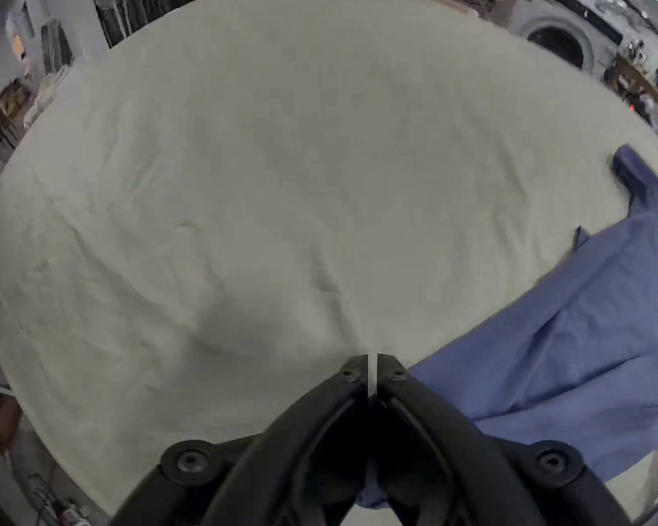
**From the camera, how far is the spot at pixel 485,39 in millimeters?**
315 mm

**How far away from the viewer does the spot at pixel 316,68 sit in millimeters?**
215 mm

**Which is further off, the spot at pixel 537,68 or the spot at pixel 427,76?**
The spot at pixel 537,68

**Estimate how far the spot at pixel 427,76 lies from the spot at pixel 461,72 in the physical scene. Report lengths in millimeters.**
69 mm

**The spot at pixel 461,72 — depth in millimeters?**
234 mm

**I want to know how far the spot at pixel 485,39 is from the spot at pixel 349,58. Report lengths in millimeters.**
382 mm

